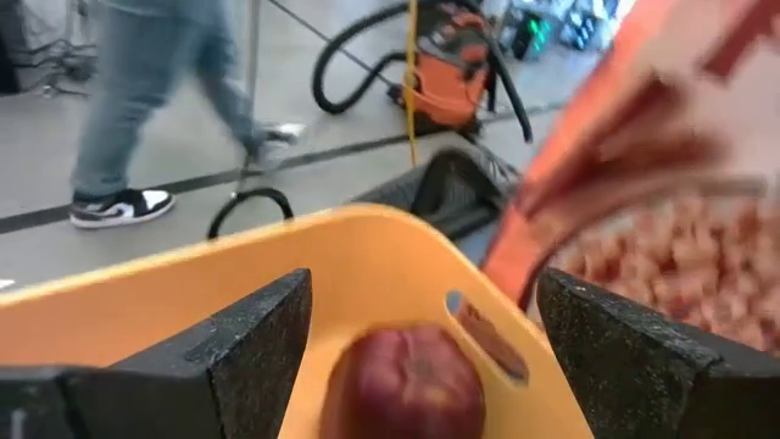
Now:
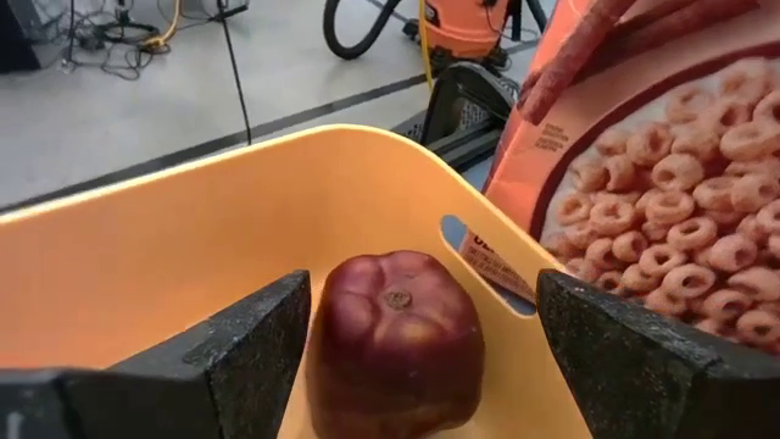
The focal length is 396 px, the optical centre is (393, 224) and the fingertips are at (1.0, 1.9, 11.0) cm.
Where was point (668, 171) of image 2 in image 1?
[632, 267]
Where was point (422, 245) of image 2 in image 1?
[428, 313]
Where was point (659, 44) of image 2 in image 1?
[628, 174]
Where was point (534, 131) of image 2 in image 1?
[527, 225]
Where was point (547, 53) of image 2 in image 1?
[540, 167]
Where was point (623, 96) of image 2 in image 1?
[600, 208]
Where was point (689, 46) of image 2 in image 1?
[650, 178]
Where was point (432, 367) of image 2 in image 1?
[449, 427]
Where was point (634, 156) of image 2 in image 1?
[606, 253]
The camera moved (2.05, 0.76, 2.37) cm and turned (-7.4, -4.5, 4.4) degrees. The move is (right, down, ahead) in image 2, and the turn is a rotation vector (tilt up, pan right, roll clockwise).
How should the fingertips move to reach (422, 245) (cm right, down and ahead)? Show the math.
Match in image 1: (428, 313)
Lens distortion: small
Corrected for the turn = (428, 313) rotated by (7.4, 4.5, -4.4) degrees = (463, 257)
Disparity in x = 463 - 422 = 41 px
Pixels from centre = 463 - 393 = 70 px
Depth = (focal length × move right - pixels from centre × move ahead) / disparity = (396 × 2.05 - 70 × 2.37) / 41 = (811.8 - 165.9) / 41 = 645.9 / 41 = 15.8 cm
Right of the camera = (x - centre x) × depth / focal length = (422 - 393) × 15.8 / 396 = 1.2 cm
Down from the camera = (y - centre y) × depth / focal length = (245 - 224) × 15.8 / 396 = 0.8 cm
From the fingertips = (right, down, depth) - fingertips = (1.2, 0.8, 15.8) - (1.0, 1.9, 11.0) = (0.2, -1.1, 4.8) cm
Between the fingers? no
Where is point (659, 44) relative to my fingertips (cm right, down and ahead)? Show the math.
Match in image 1: (628, 174)
Lens distortion: small
Corrected for the turn = (628, 174) rotated by (7.4, 4.5, -4.4) degrees = (673, 96)
Disparity in y = 96 - 44 = 52 px
Pixels from centre = 96 - 224 = -128 px
Depth = (focal length × move down - pixels from centre × move ahead) / disparity = (396 × 0.76 - (-128) × 2.37) / 52 = (300.96 - (-303.36)) / 52 = 604.32 / 52 = 11.6 cm
Right of the camera = (x - centre x) × depth / focal length = (659 - 393) × 11.6 / 396 = 7.8 cm
Down from the camera = (y - centre y) × depth / focal length = (44 - 224) × 11.6 / 396 = -5.3 cm
From the fingertips = (right, down, depth) - fingertips = (7.8, -5.3, 11.6) - (1.0, 1.9, 11.0) = (6.8, -7.2, 0.6) cm
Between the fingers? no
